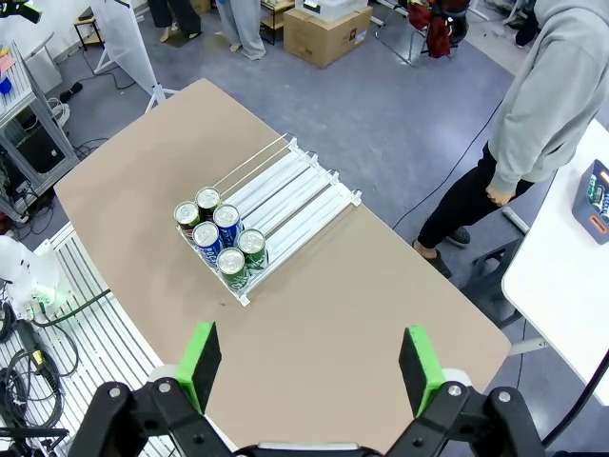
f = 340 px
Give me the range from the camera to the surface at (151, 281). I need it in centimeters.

73.4 cm.

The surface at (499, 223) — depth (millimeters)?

1899 mm.

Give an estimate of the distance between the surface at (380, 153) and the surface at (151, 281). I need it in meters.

1.629 m.

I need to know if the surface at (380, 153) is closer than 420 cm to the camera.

Yes.

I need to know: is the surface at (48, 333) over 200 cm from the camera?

No.

